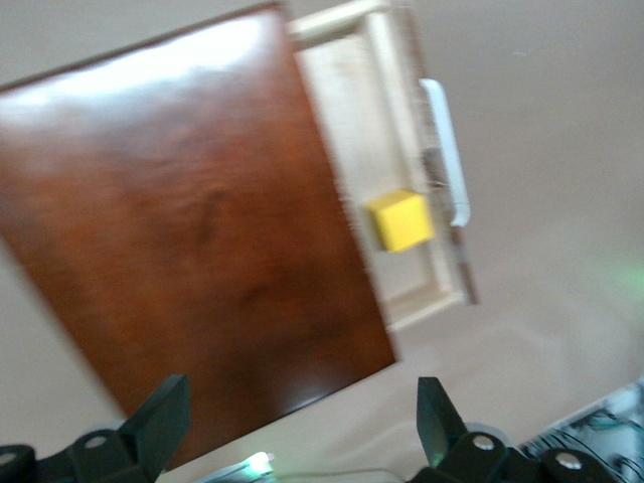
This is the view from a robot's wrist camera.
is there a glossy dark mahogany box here yes
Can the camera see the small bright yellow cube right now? yes
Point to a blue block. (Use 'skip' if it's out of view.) skip
